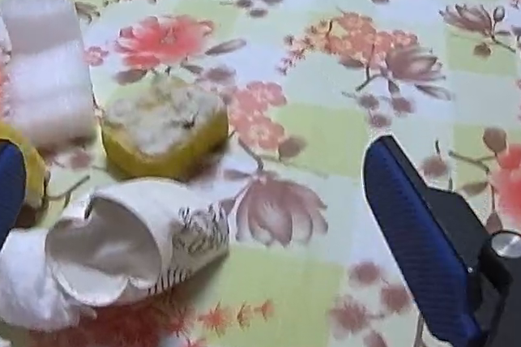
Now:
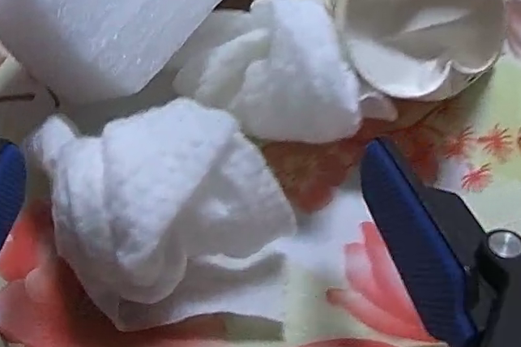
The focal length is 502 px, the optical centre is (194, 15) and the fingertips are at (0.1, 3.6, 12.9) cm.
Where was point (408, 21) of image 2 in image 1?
[97, 250]
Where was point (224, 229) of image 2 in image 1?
out of view
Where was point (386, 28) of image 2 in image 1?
[84, 255]
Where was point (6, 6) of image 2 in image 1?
out of view
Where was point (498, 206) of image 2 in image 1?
out of view
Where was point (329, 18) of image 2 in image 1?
[43, 250]
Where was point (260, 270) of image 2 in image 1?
out of view
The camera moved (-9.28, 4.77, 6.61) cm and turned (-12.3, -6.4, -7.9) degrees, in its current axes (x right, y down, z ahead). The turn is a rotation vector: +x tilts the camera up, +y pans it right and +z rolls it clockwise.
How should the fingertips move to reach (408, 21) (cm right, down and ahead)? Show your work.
Match in image 1: (97, 250)
Lens distortion: too large to triangulate
Depth by eye ≈ 13.9 cm
Right of the camera ≈ 6.4 cm
Down from the camera ≈ 0.2 cm
Offset = (right, down, depth) - fingertips = (6.4, 0.2, 13.9) - (0.1, 3.6, 12.9) = (6.3, -3.4, 1.0) cm
Between the fingers? no
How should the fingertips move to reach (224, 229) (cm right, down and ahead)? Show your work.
Match in image 1: out of view, so can't triangulate
Depth by eye ≈ 11.1 cm
Right of the camera ≈ 0.7 cm
Down from the camera ≈ 5.0 cm
Offset = (right, down, depth) - fingertips = (0.7, 5.0, 11.1) - (0.1, 3.6, 12.9) = (0.6, 1.4, -1.8) cm
Between the fingers? yes
